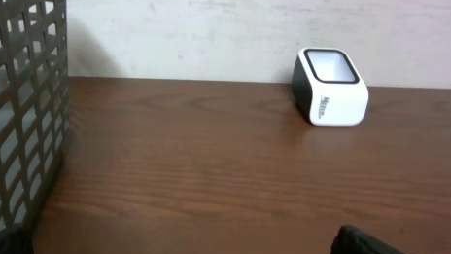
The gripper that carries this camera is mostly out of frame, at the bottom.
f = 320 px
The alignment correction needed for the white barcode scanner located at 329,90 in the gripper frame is 0.221 meters right and 0.078 meters down.
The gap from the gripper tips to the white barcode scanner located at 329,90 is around 0.443 meters.
